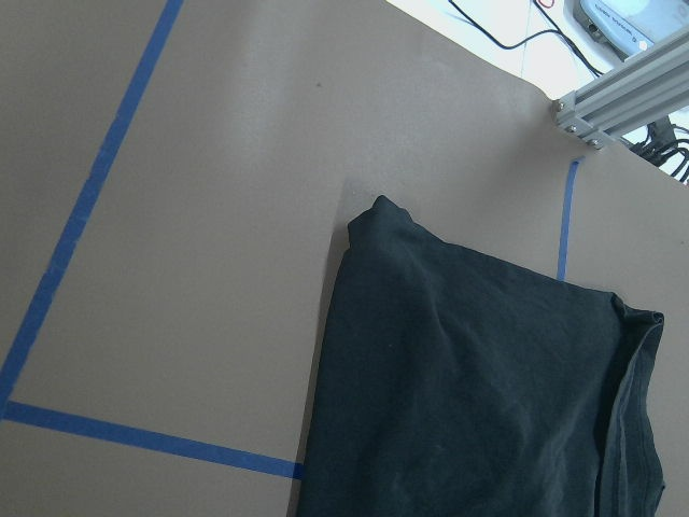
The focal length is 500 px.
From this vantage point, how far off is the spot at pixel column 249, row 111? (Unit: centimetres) 37.4
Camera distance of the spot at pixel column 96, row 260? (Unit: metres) 0.307
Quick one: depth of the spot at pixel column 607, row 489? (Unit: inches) 17.4
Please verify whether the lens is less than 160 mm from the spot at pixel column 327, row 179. No.
